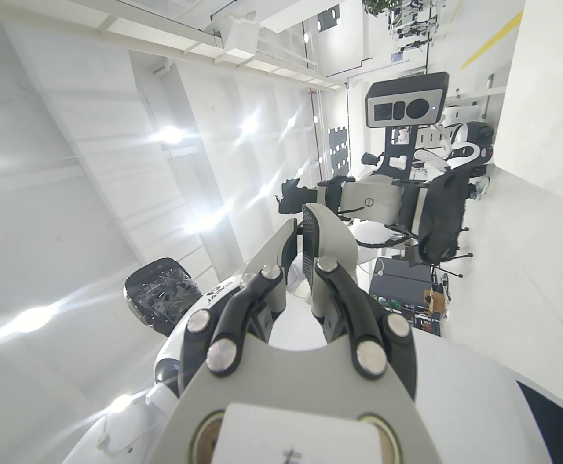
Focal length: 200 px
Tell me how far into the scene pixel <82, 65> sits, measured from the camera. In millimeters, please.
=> Maybe 3221 mm.
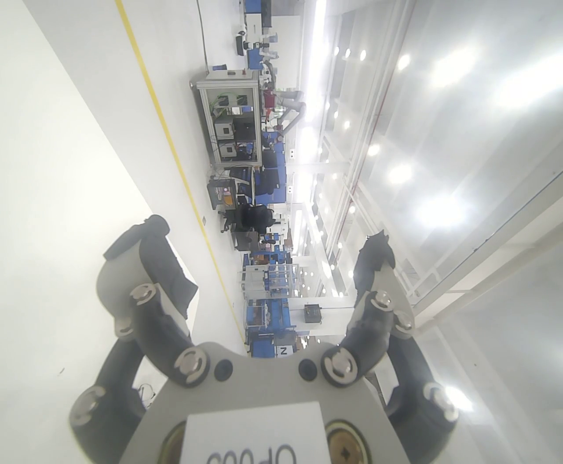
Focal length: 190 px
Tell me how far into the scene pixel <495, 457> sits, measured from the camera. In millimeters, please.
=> Maybe 3146 mm.
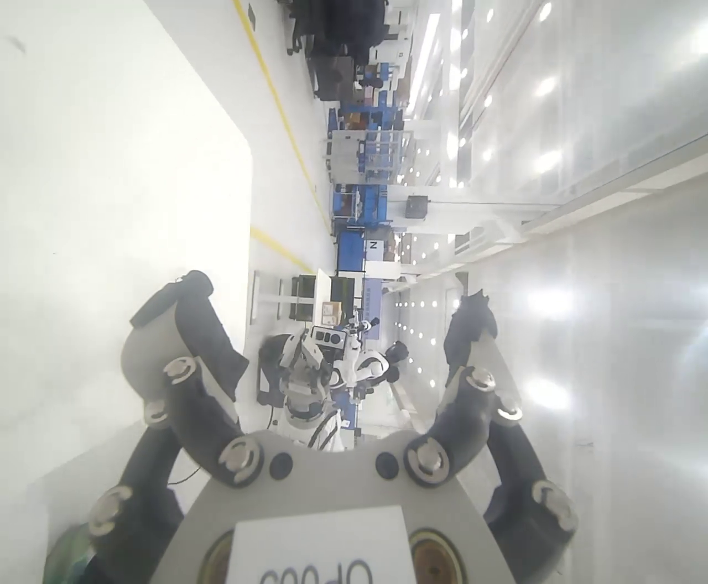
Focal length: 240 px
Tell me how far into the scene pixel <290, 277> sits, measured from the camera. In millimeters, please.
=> Maybe 3299 mm.
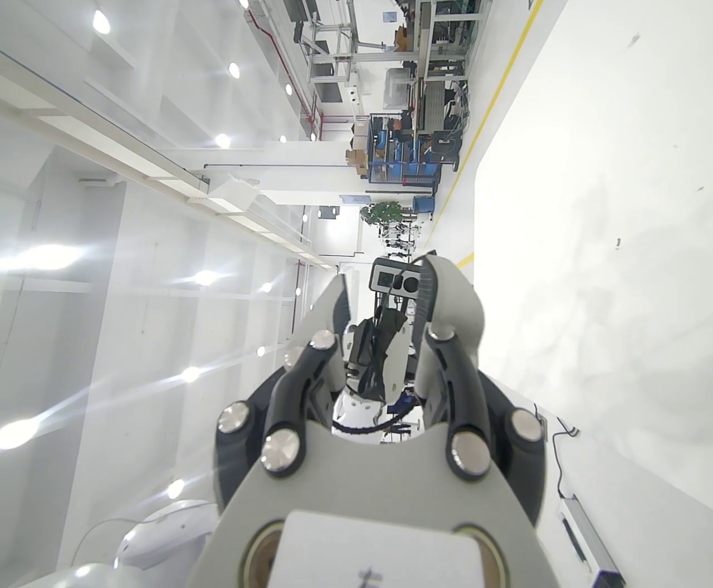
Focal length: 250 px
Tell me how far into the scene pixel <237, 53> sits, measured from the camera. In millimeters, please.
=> Maybe 5373 mm.
